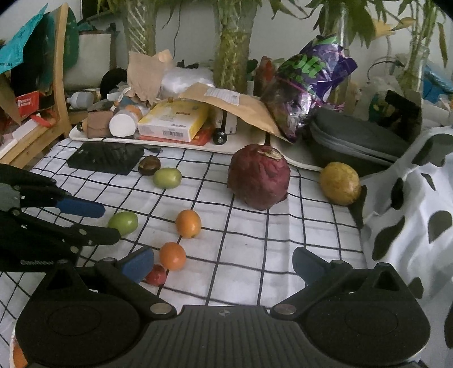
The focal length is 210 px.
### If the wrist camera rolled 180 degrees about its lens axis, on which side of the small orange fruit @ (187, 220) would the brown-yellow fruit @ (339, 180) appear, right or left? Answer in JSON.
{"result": "left"}

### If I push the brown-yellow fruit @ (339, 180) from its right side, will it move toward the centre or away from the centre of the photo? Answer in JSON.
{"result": "toward the centre"}

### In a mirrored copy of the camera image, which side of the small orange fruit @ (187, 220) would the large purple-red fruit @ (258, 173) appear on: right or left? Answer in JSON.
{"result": "left"}

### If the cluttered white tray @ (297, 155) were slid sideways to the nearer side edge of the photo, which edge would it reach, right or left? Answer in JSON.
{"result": "right"}

